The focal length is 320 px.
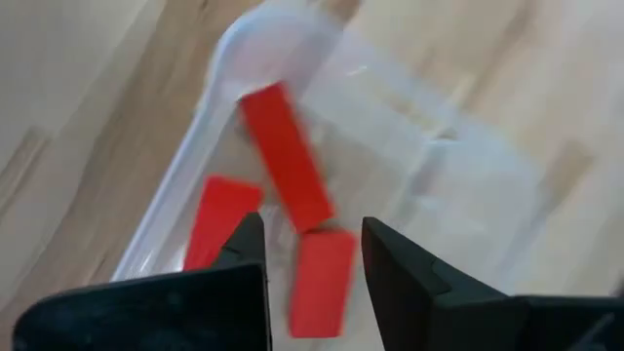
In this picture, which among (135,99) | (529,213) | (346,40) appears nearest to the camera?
(135,99)

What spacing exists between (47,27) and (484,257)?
0.281 metres

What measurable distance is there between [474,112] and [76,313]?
8.62 inches

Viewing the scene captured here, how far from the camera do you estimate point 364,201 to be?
7.51 inches

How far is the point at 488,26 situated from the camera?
0.643ft

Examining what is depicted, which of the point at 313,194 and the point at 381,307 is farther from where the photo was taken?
the point at 313,194

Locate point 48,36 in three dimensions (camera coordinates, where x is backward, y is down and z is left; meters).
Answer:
(-0.139, -0.063, 0.118)

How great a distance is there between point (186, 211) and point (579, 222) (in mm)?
284

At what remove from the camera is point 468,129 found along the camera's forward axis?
20.3 cm

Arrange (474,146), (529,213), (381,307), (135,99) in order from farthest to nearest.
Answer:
(529,213) → (474,146) → (135,99) → (381,307)

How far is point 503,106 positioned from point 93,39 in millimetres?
236

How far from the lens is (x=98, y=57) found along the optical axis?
0.475 feet

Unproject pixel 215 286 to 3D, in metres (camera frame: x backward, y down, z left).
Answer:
(-0.042, 0.015, 0.013)

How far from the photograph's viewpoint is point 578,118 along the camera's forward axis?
0.743 ft

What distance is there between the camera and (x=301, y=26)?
166 millimetres

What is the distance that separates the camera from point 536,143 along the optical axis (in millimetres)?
220

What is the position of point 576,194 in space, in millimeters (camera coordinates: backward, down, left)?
(-237, 12, -199)

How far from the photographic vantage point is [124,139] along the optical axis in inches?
6.00

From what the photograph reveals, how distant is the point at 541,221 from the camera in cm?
23.1

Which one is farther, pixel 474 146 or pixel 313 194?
pixel 474 146

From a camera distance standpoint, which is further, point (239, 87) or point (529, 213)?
point (529, 213)

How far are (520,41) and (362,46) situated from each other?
4.40 inches

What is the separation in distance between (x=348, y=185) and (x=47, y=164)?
0.151 m
